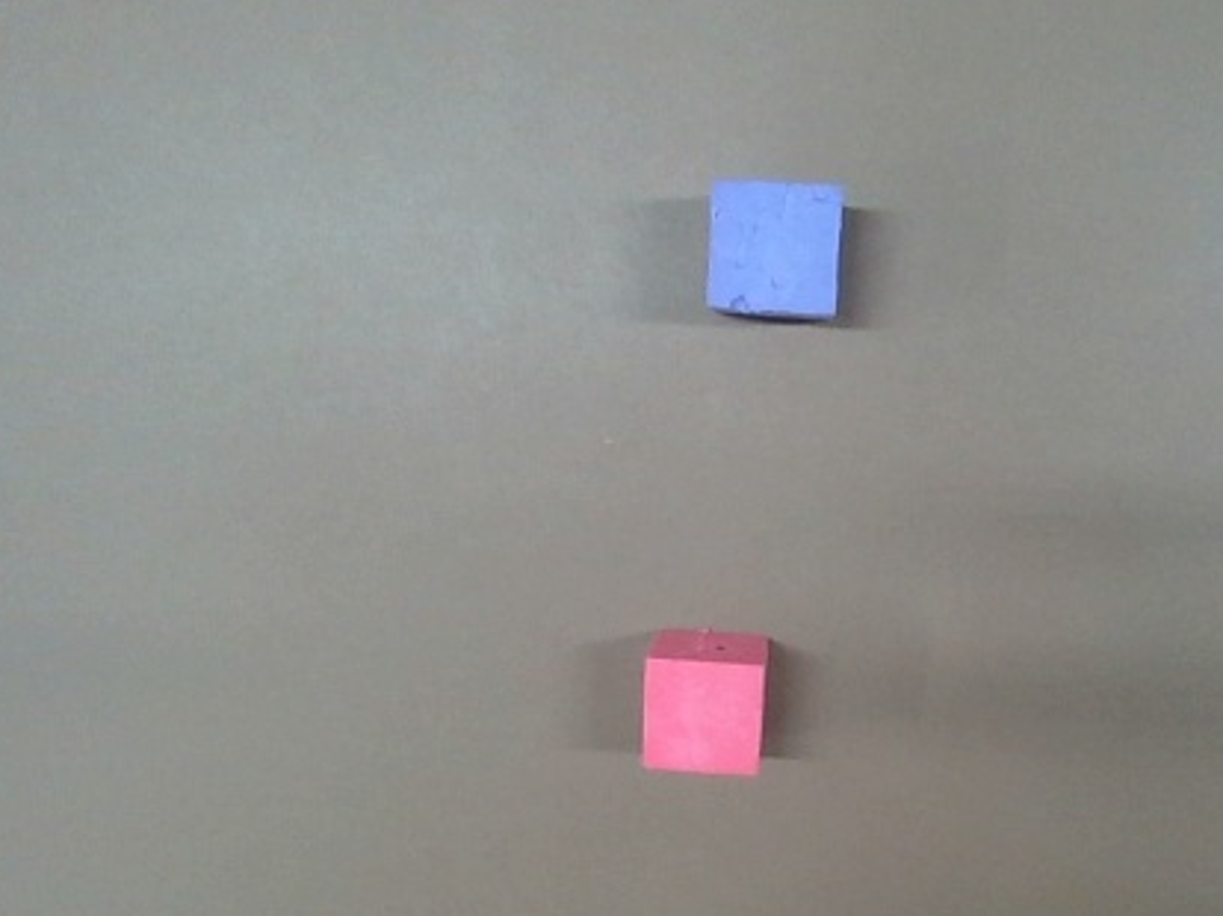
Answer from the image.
Input: would the pinkish-red block at column 707, row 678 be more than 4 centimetres across
(A) Yes (B) No
Output: A
Input: In the real world, how wide is the purple block at column 772, row 226?
(A) 1.2 centimetres (B) 2.7 centimetres (C) 5.9 centimetres (D) 13.0 centimetres
Output: C
Input: Please estimate how far the pinkish-red block at column 707, row 678 lies from the purple block at column 772, row 226.
(A) 38.0 centimetres (B) 22.1 centimetres
Output: B
